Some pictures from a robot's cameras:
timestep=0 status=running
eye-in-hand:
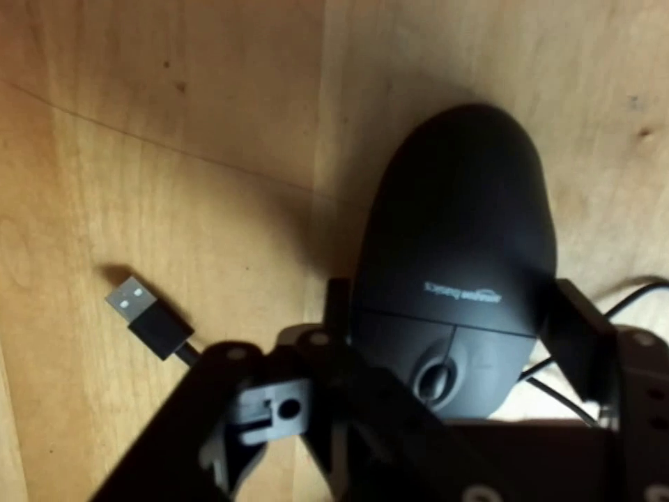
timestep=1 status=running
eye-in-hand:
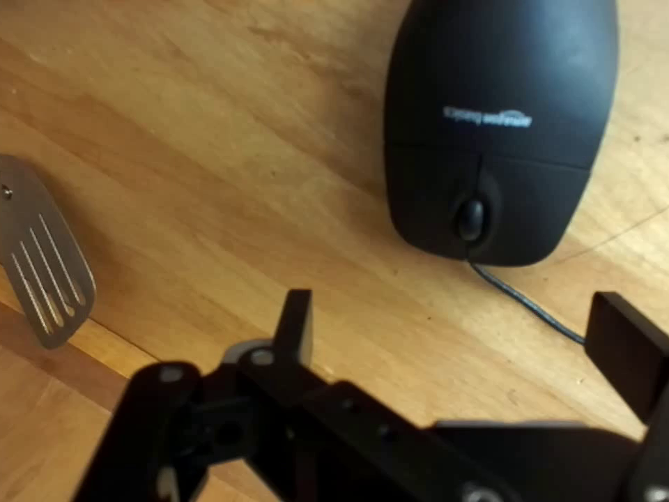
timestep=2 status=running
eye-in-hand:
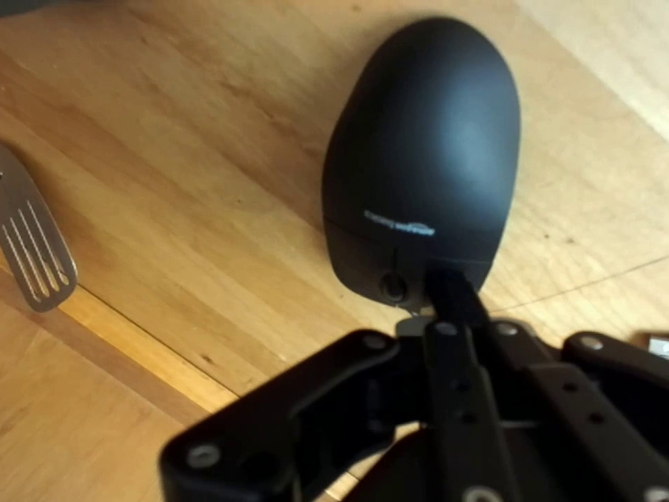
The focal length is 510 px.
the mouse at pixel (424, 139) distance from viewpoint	0.14 metres
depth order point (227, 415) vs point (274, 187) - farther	point (274, 187)
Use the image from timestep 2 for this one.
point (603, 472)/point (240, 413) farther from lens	point (240, 413)
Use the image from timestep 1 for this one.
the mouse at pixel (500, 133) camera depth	0.13 metres
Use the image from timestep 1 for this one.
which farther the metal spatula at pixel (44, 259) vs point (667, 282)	the metal spatula at pixel (44, 259)
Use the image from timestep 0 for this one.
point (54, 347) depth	0.20 metres
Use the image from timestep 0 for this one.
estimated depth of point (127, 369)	0.20 metres
